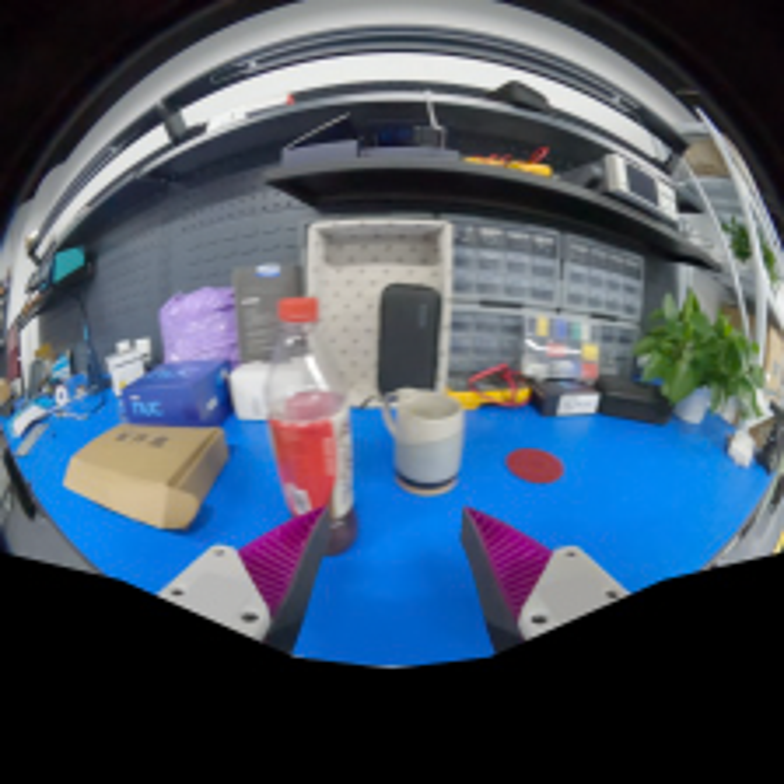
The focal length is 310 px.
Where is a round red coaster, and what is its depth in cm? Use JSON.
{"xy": [537, 467], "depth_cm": 40.2}
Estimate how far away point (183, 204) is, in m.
0.656
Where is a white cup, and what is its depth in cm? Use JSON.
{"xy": [428, 428], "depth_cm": 32.5}
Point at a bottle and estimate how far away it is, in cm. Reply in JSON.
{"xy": [306, 397], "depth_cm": 20.5}
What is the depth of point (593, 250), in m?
0.533
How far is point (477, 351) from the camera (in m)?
0.650
